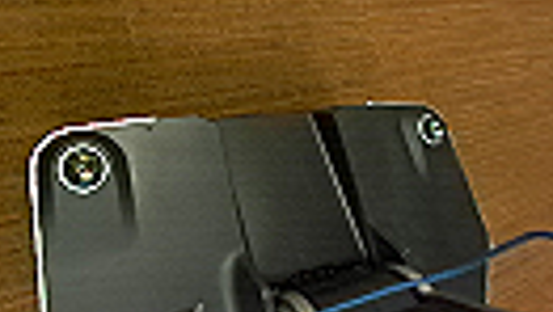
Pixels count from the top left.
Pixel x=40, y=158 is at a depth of 410 mm.
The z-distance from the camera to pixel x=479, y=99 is 1100 mm.
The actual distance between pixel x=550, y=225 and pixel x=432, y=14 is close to 703 mm.
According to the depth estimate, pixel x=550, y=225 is 1166 mm from the camera.
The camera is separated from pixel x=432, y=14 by 1077 mm.
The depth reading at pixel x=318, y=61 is 932 mm.
